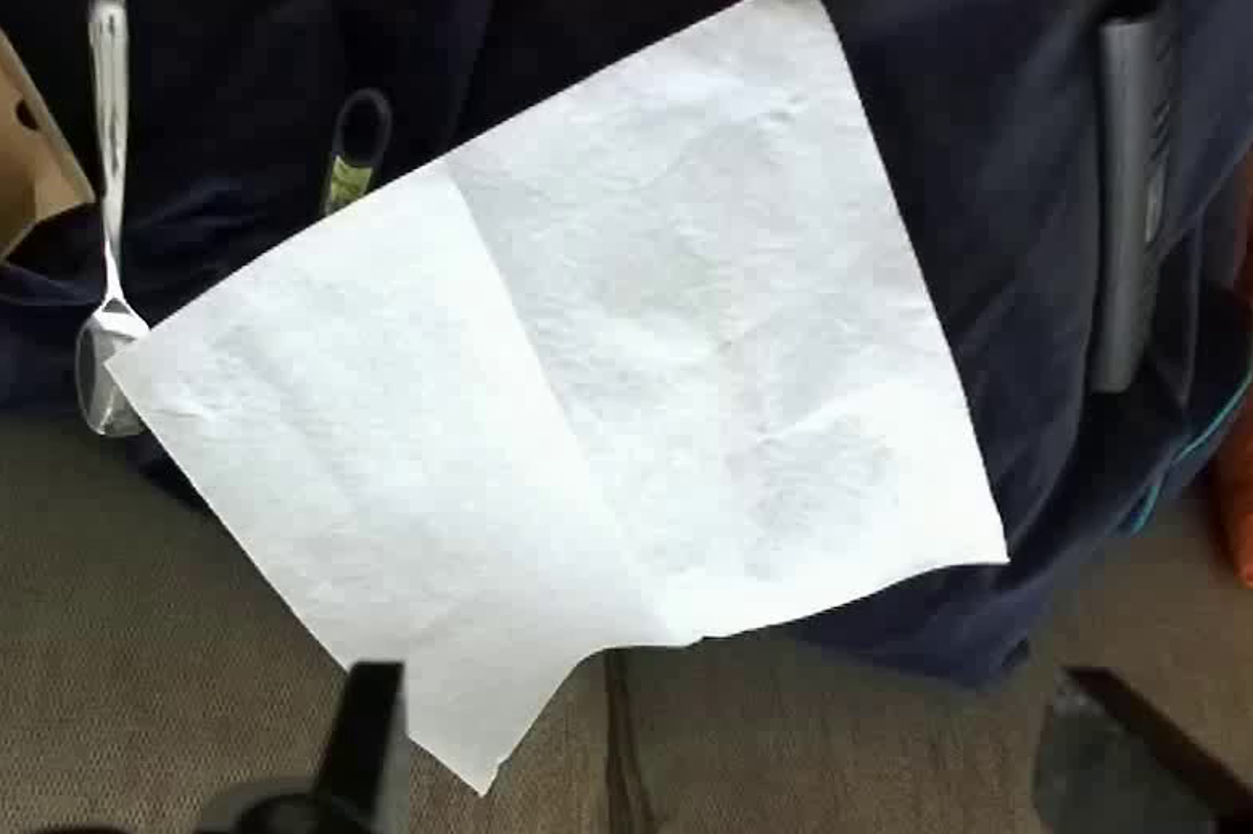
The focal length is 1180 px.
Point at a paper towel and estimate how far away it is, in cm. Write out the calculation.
Location: (561, 425)
Endpoints: (265, 573), (915, 261)
Apparent size = √((915 - 265)² + (573 - 261)²) = 721 px
True size ≈ 33.3 cm
Depth = focal length × true size / apparent size = 1180 × 33.3 / 721 = 54.5 cm
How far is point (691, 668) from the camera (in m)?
0.692
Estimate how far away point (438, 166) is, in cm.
51.5
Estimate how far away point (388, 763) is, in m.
0.135
